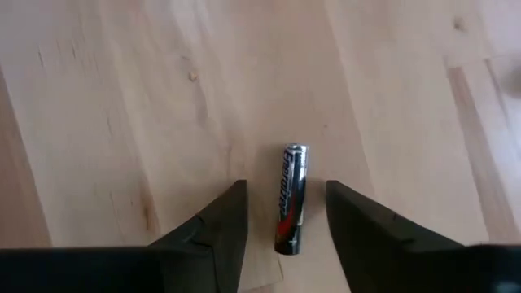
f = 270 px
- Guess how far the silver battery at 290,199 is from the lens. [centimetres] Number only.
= 9.4
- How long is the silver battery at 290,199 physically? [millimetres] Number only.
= 40
